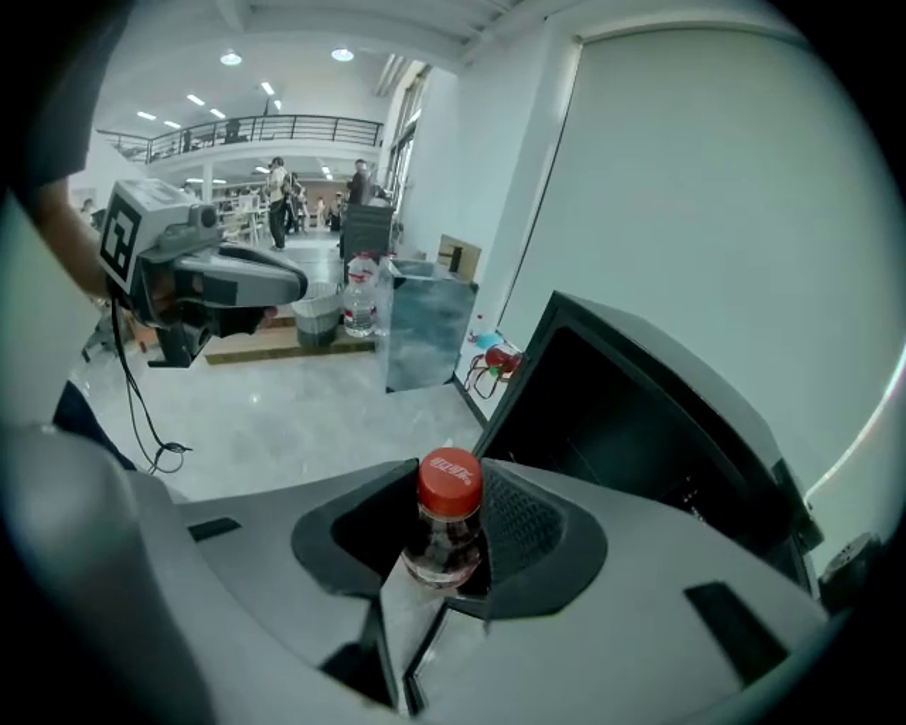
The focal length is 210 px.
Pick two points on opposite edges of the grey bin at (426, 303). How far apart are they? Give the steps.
True size ≈ 90.6 cm
Edges: (426, 262), (426, 385)
Apparent size = 385 − 262 = 123 px
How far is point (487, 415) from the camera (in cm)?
133.9
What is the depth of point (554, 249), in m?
1.032
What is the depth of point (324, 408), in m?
1.214
